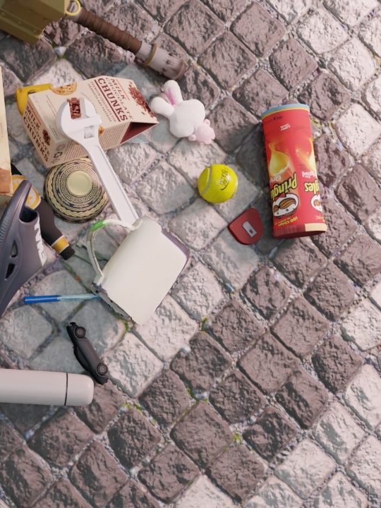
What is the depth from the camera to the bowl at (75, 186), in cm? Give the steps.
Opposite edges: (59, 164), (88, 221)
True size across the line of sight ~ 10.5 cm
Apparent size = sqrt((88 - 59)**2 + (221 - 164)**2) = 64 px
Focal length ~ 650 px
Depth = focal length * true size / apparent size = 650 * 10.5 / 64 = 106.6 cm
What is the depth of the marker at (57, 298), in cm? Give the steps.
Opposite edges: (23, 300), (99, 296)
True size across the line of sight ~ 12.4 cm
Apparent size = sqrt((99 - 23)**2 + (300 - 296)**2) = 76 px
Depth = focal length * true size / apparent size = 650 * 12.4 / 76 = 106.1 cm
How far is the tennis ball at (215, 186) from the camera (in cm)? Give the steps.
Opposite edges: (197, 183), (238, 183)
True size across the line of sight ~ 6.8 cm
Apparent size = 238 - 197 = 41 px
Depth = focal length * true size / apparent size = 650 * 6.8 / 41 = 107.8 cm
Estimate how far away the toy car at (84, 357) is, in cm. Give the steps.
Opposite edges: (68, 324), (104, 384)
True size across the line of sight ~ 11.3 cm
Apparent size = sqrt((104 - 68)**2 + (384 - 324)**2) = 70 px
Depth = focal length * true size / apparent size = 650 * 11.3 / 70 = 104.9 cm
